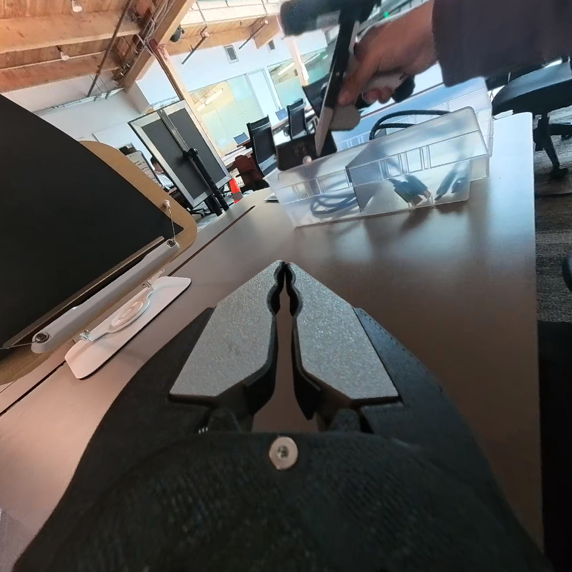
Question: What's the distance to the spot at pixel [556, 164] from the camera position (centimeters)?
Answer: about 142.9 cm

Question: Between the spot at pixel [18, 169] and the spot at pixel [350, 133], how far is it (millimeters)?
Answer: about 534 mm

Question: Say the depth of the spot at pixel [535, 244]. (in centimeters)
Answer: about 20.4 cm

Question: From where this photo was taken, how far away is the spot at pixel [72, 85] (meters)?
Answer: about 4.958 m

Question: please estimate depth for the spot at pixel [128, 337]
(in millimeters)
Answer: about 385 mm

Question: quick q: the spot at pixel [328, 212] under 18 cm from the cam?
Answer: no

